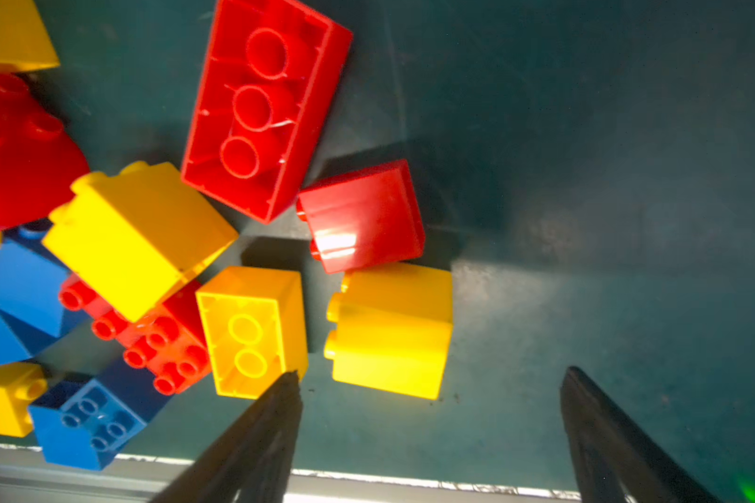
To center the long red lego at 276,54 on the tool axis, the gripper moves 0.044 m to the left and 0.084 m up.
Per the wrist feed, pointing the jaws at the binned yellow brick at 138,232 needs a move up.
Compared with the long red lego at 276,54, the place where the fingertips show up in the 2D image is lower.
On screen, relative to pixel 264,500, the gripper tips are higher.
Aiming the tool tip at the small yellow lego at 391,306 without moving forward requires 0.010 m to the left and 0.008 m up.
